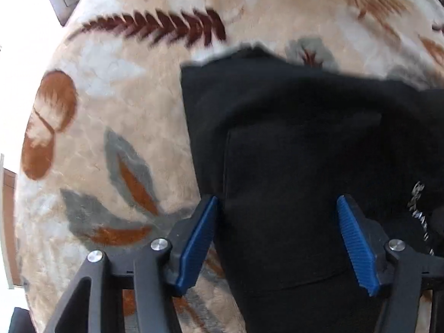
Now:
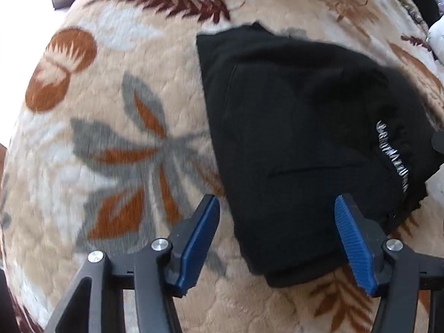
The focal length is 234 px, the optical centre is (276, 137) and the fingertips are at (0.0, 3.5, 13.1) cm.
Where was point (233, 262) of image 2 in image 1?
out of view
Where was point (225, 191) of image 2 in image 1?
[227, 275]
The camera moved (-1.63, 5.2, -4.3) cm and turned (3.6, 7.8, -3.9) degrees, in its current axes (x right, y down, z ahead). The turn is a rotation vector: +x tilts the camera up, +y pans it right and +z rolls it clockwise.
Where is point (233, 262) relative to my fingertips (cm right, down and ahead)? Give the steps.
Match in image 1: out of view, so can't triangulate
Depth by eye ≈ 13.6 cm
Right of the camera ≈ -2.8 cm
Down from the camera ≈ 8.1 cm
From the fingertips = (right, down, depth) - fingertips = (-2.8, 8.1, 13.6) - (0.0, 3.5, 13.1) = (-2.8, 4.6, 0.5) cm
Between the fingers? no
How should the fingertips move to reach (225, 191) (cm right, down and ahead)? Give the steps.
Match in image 1: (227, 275)
Lens distortion: too large to triangulate
Depth by eye ≈ 14.3 cm
Right of the camera = (x - centre x) × depth / focal length = (225 - 276) × 14.3 / 234 = -3.1 cm
Down from the camera = (y - centre y) × depth / focal length = (191 - 137) × 14.3 / 234 = 3.3 cm
From the fingertips = (right, down, depth) - fingertips = (-3.1, 3.3, 14.3) - (0.0, 3.5, 13.1) = (-3.1, -0.2, 1.2) cm
Between the fingers? maybe
